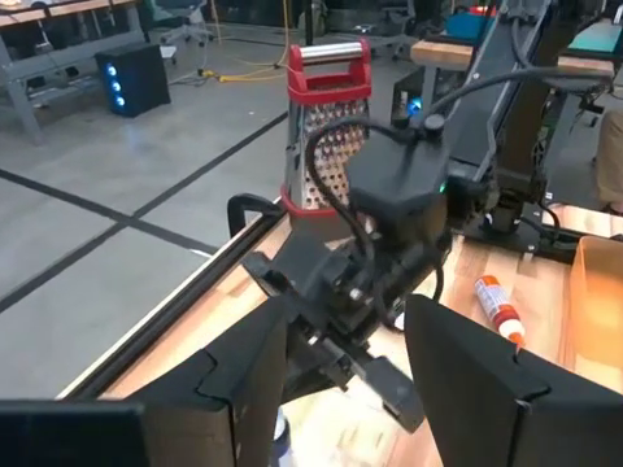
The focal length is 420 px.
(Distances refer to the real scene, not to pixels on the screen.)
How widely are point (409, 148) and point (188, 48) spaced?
5.898 meters

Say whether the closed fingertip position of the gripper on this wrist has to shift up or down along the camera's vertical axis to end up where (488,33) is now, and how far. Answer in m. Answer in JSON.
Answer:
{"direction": "up", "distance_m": 0.202}

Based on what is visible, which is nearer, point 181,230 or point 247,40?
point 181,230

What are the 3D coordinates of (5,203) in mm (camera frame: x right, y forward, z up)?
(-1869, 2548, 186)

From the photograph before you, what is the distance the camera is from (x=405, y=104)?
2.523 meters

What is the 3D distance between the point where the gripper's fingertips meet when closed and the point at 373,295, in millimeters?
185

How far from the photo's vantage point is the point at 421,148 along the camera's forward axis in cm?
27.4

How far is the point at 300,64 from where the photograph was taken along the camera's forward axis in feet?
1.887

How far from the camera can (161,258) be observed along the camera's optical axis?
208.6 centimetres

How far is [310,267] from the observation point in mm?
272

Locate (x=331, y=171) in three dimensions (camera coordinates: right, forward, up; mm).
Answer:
(32, 660, 96)

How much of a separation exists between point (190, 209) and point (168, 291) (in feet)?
2.267

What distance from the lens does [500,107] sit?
1.163 ft

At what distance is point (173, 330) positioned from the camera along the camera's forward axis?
578 millimetres

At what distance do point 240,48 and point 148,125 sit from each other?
95.24 inches

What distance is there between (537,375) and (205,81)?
486.4 cm

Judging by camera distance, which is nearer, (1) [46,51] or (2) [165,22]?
(1) [46,51]

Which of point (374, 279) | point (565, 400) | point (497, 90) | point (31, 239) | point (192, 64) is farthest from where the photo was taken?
point (192, 64)

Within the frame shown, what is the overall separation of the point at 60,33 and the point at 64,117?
0.759 meters

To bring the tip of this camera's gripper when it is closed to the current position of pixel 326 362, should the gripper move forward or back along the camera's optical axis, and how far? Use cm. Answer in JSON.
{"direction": "forward", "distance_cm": 18.1}

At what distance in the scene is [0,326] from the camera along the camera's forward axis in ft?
5.682

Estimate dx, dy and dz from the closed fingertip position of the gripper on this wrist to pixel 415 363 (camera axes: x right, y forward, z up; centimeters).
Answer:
(1.4, -1.3, -1.0)

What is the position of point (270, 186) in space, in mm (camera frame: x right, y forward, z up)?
(-258, 2668, 299)

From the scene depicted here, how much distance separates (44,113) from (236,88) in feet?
5.813

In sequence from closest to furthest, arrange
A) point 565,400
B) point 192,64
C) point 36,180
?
point 565,400, point 36,180, point 192,64

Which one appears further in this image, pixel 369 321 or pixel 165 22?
pixel 165 22

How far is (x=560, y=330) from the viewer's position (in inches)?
22.33
